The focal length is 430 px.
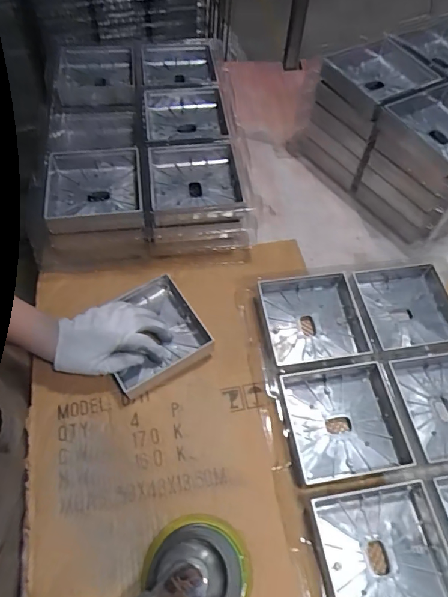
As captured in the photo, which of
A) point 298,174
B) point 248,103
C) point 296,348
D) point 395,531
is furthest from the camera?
point 248,103

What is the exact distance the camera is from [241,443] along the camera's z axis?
21.64 inches

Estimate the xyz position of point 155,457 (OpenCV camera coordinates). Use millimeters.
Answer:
(-87, 201, 544)

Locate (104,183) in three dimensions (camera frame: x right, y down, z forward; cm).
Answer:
(-19.3, -18.6, 69.8)

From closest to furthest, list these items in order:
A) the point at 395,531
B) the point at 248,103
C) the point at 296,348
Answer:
the point at 395,531, the point at 296,348, the point at 248,103

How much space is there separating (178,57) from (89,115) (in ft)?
0.814

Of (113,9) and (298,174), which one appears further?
(113,9)

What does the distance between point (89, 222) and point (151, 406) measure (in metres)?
0.279

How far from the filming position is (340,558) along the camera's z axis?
47.8 cm

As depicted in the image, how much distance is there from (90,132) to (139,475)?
2.104ft

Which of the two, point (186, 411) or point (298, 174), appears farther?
point (298, 174)

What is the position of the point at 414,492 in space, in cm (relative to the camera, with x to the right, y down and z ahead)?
(22.9, 23.3, 51.7)

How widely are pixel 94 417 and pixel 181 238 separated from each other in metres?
0.287

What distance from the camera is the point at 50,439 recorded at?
0.554 meters

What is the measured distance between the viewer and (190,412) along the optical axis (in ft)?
1.880

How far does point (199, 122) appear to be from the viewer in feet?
2.574

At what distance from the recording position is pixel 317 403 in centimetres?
57.2

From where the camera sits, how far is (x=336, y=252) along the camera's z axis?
0.726 m

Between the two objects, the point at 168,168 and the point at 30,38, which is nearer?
the point at 168,168

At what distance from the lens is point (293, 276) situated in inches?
25.46

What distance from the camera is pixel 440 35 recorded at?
33.35 inches

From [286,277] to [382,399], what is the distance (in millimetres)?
216

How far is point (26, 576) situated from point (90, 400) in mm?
201
